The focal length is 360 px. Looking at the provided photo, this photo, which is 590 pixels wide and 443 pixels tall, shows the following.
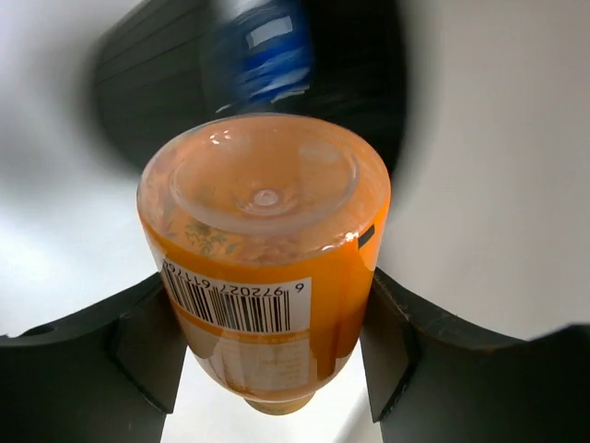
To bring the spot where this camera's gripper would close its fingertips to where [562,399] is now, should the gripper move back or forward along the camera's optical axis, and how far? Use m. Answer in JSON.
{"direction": "back", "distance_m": 0.120}

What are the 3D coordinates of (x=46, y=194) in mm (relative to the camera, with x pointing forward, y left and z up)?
(360, 243, 31)

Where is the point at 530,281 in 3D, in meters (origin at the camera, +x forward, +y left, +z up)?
(0.624, -0.422, -0.097)

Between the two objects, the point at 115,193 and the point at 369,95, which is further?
the point at 115,193

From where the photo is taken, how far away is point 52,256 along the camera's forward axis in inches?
14.62

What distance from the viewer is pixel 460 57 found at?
484mm

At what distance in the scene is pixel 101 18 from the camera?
37.4 cm

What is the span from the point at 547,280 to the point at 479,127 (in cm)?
29.3

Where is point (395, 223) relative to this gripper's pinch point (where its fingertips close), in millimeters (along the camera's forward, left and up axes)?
(596, -228, 19)

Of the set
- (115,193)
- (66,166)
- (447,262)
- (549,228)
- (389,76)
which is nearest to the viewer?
(389,76)

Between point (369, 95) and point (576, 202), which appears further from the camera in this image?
point (576, 202)

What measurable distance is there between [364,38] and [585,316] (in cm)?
59.9

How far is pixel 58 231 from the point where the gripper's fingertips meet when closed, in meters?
0.323

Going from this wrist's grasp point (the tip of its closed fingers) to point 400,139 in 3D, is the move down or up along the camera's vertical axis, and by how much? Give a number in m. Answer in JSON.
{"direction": "up", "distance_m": 0.097}

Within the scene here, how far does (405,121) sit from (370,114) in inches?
1.32

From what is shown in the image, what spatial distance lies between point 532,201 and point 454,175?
117 millimetres

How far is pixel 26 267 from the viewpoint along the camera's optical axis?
355mm

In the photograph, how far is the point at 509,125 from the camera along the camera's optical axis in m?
0.495

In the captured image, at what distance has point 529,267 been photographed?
1.996 feet

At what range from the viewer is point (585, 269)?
1.803 feet

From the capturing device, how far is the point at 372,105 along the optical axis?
13.61 inches

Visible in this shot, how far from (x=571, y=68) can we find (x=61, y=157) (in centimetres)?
57.4

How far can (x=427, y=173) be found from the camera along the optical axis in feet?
2.058

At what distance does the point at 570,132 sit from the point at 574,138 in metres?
0.010

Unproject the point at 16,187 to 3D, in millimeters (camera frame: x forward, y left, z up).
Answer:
(341, 259, 35)

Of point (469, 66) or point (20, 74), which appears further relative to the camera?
point (469, 66)

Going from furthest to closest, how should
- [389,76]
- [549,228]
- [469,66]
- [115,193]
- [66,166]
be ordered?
1. [549,228]
2. [469,66]
3. [115,193]
4. [66,166]
5. [389,76]
